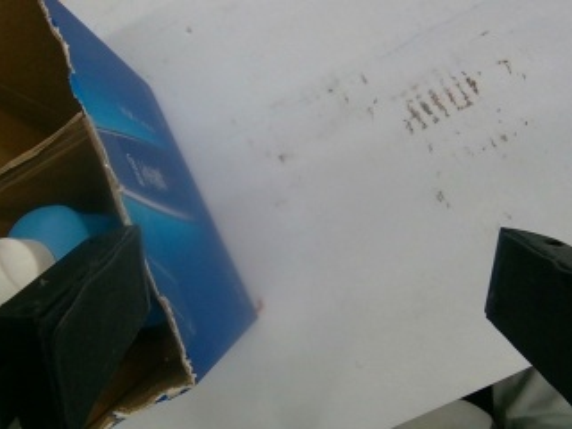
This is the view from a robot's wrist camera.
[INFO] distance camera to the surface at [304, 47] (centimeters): 36.0
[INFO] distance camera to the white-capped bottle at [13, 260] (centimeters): 16.5
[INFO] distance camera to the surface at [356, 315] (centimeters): 34.4
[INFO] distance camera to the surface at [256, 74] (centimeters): 36.3
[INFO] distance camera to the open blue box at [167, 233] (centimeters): 23.3
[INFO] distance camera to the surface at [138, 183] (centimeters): 22.5
